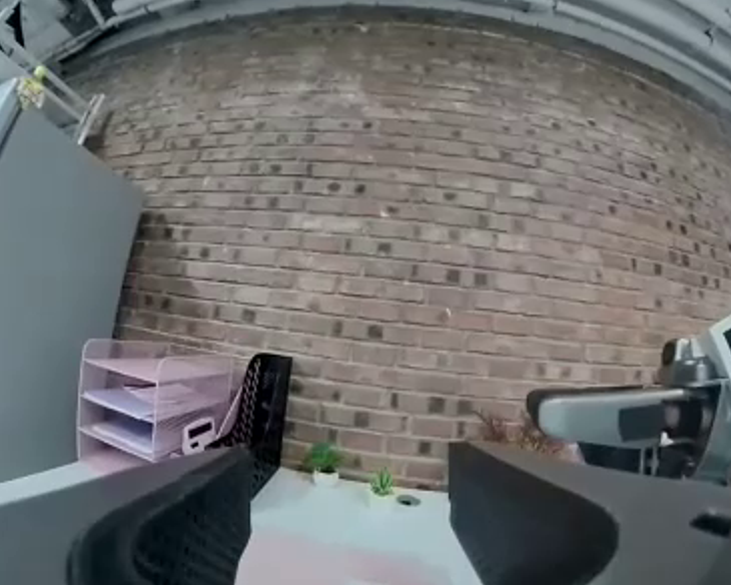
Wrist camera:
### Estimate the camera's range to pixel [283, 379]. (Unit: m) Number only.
0.741

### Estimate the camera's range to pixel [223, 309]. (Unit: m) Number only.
0.824

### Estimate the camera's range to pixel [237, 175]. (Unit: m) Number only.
0.902

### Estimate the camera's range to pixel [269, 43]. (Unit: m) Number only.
1.019

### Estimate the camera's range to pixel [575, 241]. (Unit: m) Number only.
0.820

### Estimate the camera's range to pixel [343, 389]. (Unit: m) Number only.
0.773

